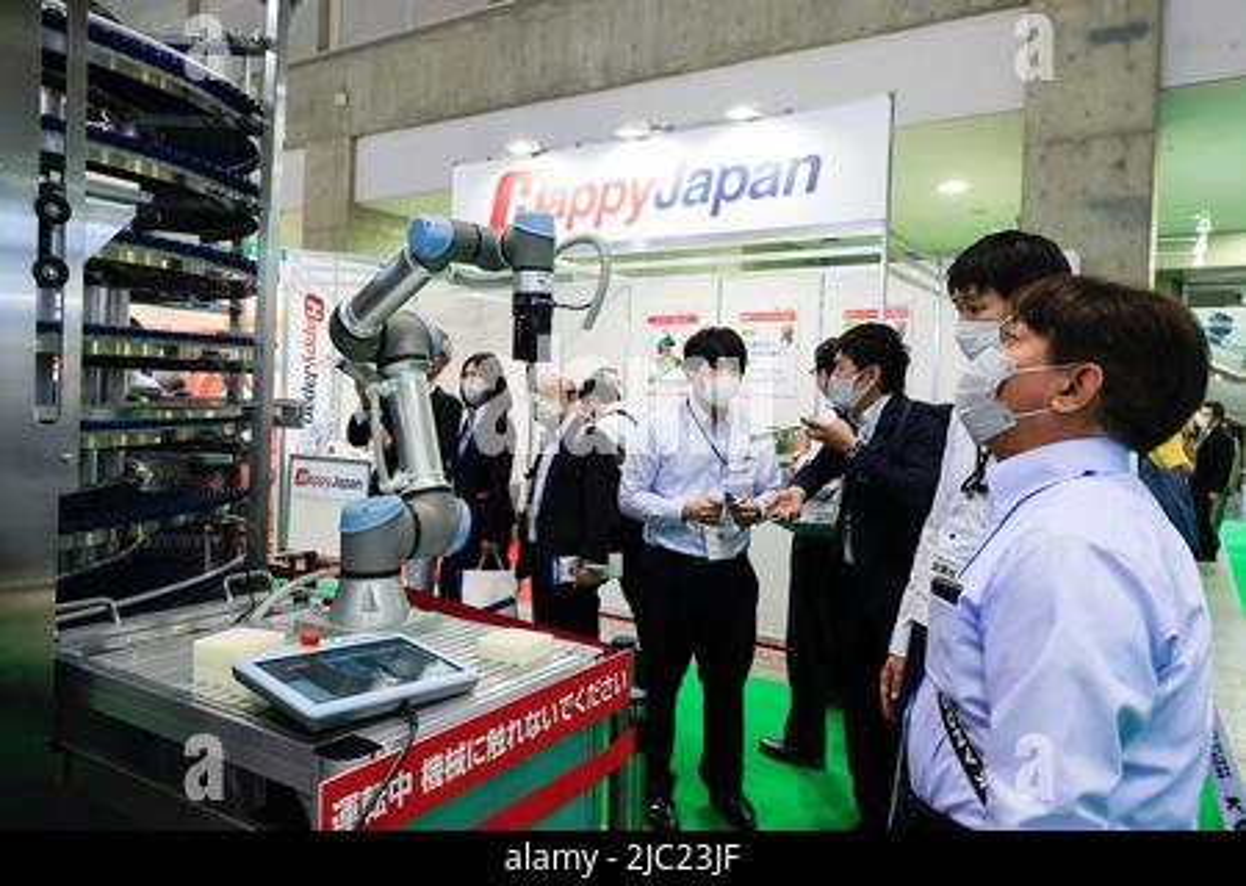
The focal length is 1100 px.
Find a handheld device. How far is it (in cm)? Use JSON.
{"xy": [353, 679], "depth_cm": 139.9}
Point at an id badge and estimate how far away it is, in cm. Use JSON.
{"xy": [942, 629], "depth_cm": 149.4}
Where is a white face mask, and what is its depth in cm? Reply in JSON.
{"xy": [989, 400], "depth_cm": 151.7}
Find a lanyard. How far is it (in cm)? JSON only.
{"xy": [942, 699], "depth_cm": 141.5}
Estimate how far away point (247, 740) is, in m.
1.32
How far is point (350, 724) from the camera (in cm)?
133.6
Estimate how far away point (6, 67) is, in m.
1.28
